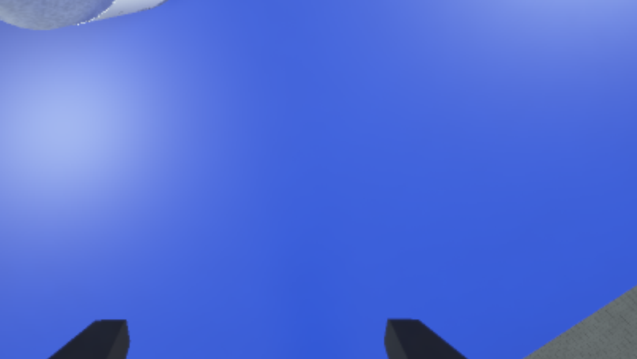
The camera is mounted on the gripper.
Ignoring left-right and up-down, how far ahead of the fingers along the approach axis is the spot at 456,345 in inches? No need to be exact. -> 8
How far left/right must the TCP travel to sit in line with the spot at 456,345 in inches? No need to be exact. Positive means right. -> +6
